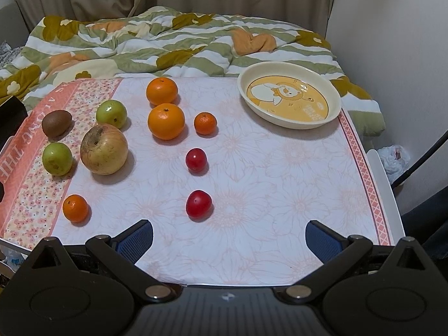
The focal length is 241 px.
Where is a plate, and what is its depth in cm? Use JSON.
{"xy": [289, 101], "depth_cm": 43.9}
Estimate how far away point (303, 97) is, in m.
0.451
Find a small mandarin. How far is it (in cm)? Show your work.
Pixel: (205, 124)
Endpoints: (205, 112), (205, 136)
Size in pixels = 136 - 112 = 24 px
Actual size ≈ 3.7 cm
Depth = focal length × actual size / size in pixels = 241 × 3.7 / 24 = 37.2 cm
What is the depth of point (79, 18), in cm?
112.4
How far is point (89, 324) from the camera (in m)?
0.039
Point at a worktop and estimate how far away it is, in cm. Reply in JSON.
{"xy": [287, 173], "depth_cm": 34.2}
